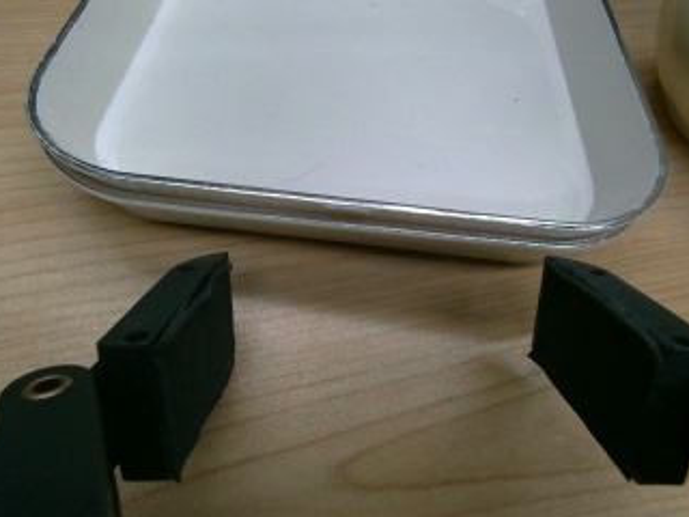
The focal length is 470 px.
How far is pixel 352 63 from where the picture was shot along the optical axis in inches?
5.91

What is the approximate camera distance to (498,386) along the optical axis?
0.349ft

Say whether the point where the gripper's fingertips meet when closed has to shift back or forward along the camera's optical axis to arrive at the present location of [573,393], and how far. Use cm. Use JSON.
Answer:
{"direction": "back", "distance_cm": 3.2}

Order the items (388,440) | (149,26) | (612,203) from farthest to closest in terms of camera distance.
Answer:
(149,26) > (612,203) > (388,440)

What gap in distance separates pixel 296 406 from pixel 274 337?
1.6 centimetres

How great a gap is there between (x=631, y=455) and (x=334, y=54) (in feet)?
0.441

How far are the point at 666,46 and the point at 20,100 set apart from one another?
19.8cm

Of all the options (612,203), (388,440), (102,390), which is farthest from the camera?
(612,203)

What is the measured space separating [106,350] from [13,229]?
7.7 cm

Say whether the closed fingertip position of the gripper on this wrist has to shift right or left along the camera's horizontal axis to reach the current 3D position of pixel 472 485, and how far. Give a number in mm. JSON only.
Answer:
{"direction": "right", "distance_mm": 18}

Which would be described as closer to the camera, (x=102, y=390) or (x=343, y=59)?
(x=102, y=390)

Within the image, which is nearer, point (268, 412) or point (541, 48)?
point (268, 412)

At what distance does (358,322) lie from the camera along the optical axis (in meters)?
0.111

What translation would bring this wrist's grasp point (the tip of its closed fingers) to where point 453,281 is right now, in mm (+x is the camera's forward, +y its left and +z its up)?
(6, -19, 2)

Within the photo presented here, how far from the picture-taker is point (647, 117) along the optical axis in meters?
0.120

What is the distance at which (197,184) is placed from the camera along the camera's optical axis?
95 millimetres

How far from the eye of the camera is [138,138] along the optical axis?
0.415ft

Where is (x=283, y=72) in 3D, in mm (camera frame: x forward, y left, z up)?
(145, 19, 58)

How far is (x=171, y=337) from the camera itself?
0.213 feet

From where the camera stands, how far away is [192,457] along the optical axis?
0.094 m

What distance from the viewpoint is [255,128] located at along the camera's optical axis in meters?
0.133

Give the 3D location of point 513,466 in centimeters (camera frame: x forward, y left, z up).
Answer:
(9.8, -3.5, -4.4)

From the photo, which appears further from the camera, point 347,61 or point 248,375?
point 347,61

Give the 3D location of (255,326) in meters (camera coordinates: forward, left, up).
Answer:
(0.109, 0.021, -0.016)

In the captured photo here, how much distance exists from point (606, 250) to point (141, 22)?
0.155 meters

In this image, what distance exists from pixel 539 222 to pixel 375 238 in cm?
3.5

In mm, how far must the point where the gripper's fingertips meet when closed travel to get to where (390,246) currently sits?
11
